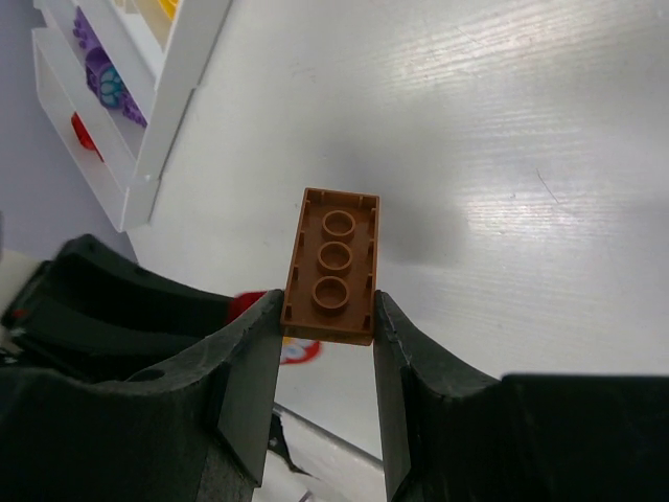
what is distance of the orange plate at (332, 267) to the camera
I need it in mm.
155
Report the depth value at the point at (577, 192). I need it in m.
0.209
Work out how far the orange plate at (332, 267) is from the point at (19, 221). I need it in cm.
71.8
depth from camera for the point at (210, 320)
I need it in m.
0.274
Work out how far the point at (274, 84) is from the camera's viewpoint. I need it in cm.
33.0
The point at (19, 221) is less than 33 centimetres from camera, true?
No.
